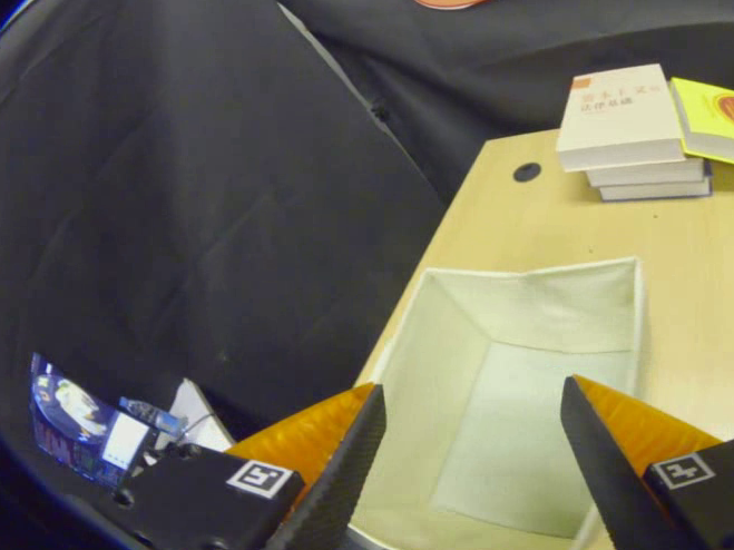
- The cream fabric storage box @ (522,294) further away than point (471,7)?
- Nope
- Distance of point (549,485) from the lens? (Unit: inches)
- 10.9in
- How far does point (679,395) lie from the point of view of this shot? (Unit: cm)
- 23.7cm
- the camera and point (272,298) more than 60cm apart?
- Yep
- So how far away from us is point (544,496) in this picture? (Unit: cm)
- 27.3cm
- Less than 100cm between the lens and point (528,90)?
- Yep
